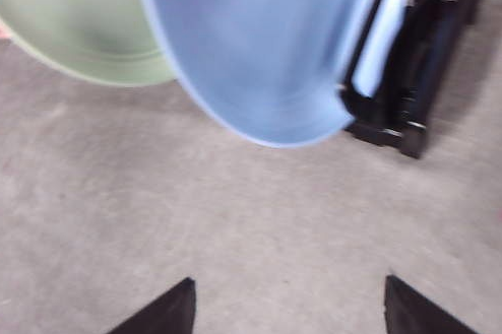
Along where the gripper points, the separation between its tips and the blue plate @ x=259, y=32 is 19.0 cm.
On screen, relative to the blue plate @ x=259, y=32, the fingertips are lower.
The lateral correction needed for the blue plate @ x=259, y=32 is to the left.
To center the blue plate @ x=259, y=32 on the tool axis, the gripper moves 1.8 cm to the left and 5.6 cm up.
